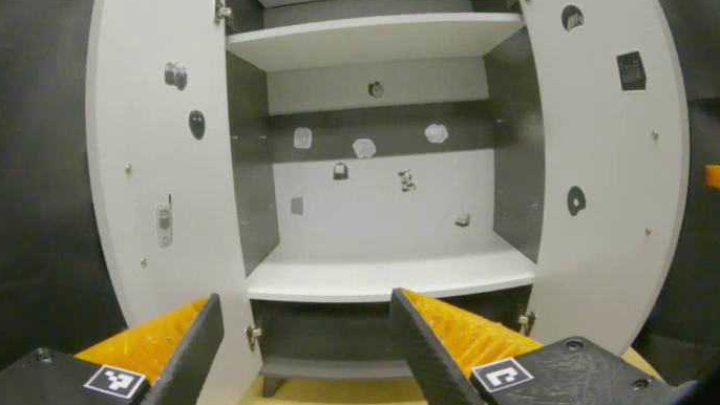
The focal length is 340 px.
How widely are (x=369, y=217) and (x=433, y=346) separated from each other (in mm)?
615

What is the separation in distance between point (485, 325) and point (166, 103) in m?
0.328

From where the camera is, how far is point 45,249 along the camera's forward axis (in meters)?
0.602

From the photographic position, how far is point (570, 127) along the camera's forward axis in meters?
0.341

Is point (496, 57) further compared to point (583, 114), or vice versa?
point (496, 57)

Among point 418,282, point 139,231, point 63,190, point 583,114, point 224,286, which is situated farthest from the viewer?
point 63,190

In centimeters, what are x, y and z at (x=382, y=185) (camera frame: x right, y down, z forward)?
(4.8, -4.0, 70.2)

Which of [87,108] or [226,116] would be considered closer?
[87,108]

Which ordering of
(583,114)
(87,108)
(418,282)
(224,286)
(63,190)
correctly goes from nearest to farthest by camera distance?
(87,108) < (583,114) < (224,286) < (418,282) < (63,190)

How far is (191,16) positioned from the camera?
29.7cm

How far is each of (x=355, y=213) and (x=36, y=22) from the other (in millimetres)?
1036

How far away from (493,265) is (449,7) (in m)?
0.584

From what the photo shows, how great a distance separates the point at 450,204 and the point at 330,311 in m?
0.382

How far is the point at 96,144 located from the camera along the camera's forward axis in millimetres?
188

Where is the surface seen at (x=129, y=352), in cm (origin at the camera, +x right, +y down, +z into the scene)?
(-7.4, 6.4, 8.5)

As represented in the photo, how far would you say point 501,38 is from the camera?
48.0 centimetres

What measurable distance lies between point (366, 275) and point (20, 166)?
876 mm

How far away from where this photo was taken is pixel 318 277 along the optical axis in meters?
0.539

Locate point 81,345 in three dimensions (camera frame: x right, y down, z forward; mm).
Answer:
(-815, 574, 686)

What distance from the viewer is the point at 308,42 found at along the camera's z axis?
18.01 inches

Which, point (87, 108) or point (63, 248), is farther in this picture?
point (63, 248)

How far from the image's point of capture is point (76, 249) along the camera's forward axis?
27.83 inches

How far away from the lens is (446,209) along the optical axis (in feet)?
2.344
